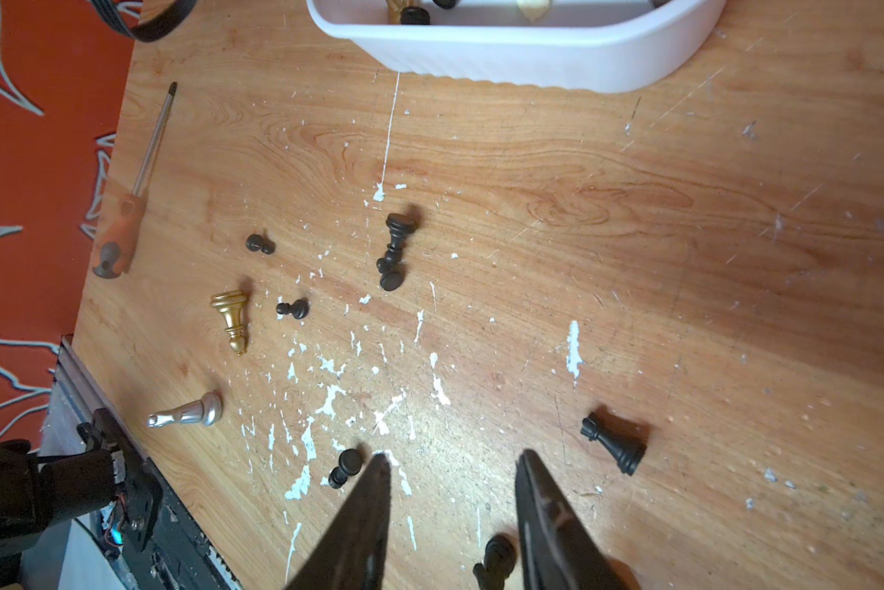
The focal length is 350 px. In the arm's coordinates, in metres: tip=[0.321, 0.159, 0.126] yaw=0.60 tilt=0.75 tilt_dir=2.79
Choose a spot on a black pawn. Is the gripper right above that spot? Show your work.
Black pawn: pixel (344, 468)
Spot straight below the gripper: (553, 396)
Offset right in the image ≈ -0.143 m
Offset up in the image ≈ -0.057 m
Image right, in the arm's axes = (cos(yaw), sin(yaw)) = (cos(0.60), sin(0.60)) = (0.825, 0.565)
Image up, in the arm's axes = (-sin(yaw), cos(yaw)) = (-0.565, 0.825)
Move = offset right × image right + offset up × image up = -0.143 × (0.825, 0.565) + (-0.057) × (-0.565, 0.825) = (-0.086, -0.128) m
Goal = tip + move = (0.321, 0.159) + (-0.086, -0.128) = (0.235, 0.031) m
Distance to move = √((-0.086)² + (-0.128)²) = 0.154 m
Lined up (within 0.02 m)? 0.154 ≥ 0.02, so no
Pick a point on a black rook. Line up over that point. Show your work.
Black rook: pixel (617, 446)
Spot straight below the gripper: (553, 396)
Offset right in the image ≈ 0.033 m
Offset up in the image ≈ -0.016 m
Image right, in the arm's axes = (cos(yaw), sin(yaw)) = (cos(0.60), sin(0.60)) = (0.825, 0.565)
Image up, in the arm's axes = (-sin(yaw), cos(yaw)) = (-0.565, 0.825)
Move = offset right × image right + offset up × image up = 0.033 × (0.825, 0.565) + (-0.016) × (-0.565, 0.825) = (0.036, 0.005) m
Goal = tip + move = (0.321, 0.159) + (0.036, 0.005) = (0.357, 0.164) m
Distance to move = √(0.036² + 0.005²) = 0.036 m
Lined up before the move (within 0.02 m)? 0.036 ≥ 0.02, so no
